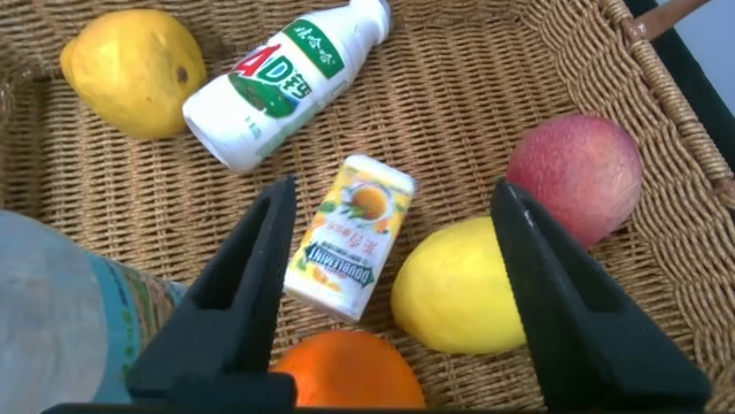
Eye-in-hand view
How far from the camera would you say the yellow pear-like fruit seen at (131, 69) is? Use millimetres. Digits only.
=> 192
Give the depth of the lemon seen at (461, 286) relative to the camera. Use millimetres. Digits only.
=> 164
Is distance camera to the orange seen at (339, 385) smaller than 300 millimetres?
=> Yes.
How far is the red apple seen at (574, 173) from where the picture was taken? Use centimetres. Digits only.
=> 18.3
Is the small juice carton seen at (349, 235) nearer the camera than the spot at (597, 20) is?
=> Yes.
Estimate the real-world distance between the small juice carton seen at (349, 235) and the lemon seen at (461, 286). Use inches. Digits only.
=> 2.3
